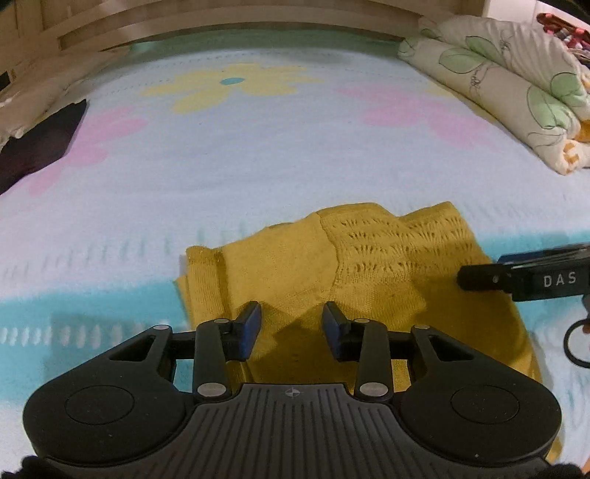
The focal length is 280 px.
[request] Range to the yellow knit garment at column 332, row 265 (millimeters)? Format: JSON
[reply] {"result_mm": 163}
[request] Range to the point at column 151, row 426 (millimeters)? Format: JSON
[reply] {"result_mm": 46}
[request] Range to the flowered bedspread at column 259, row 154 (millimeters)? Format: JSON
[reply] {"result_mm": 293}
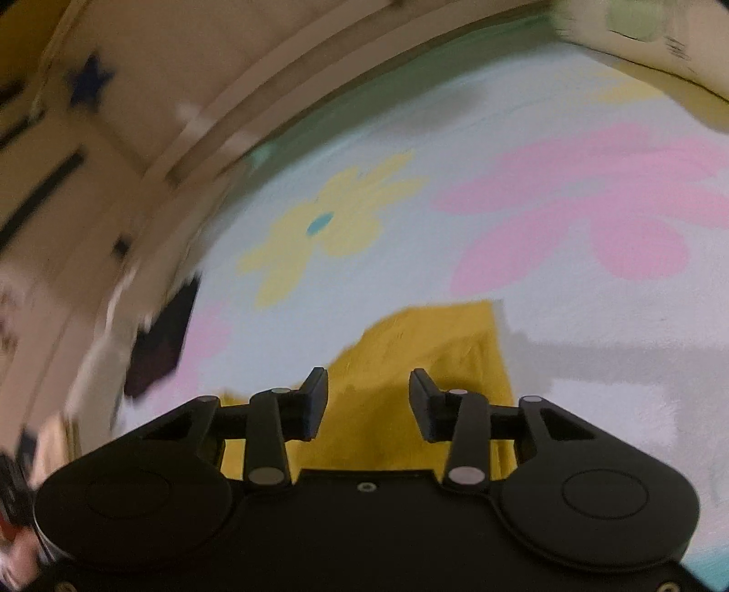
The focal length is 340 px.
[request] Range to the point at column 251, row 38 (millimeters)? Format: JSON
[reply] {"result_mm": 712}
[request] Range to the dark folded garment at column 159, row 337 (millimeters)? Format: JSON
[reply] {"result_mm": 588}
[request] Range to the point at column 159, row 276 (millimeters)? Format: JSON
[reply] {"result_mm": 755}
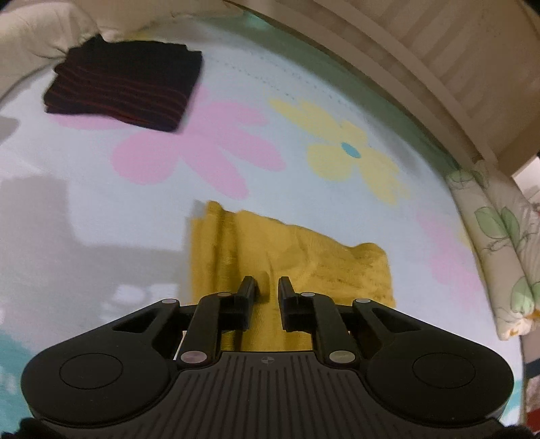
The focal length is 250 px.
[request] Range to the pale blue flowered cover at column 236, row 84 (millimeters)? Format: JSON
[reply] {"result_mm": 392}
[request] Range to the point at column 254, row 360 (millimeters)? Format: JSON
[reply] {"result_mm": 62}
[request] Range to the point at column 253, row 53 (millimeters)? Format: JSON
[reply] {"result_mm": 517}
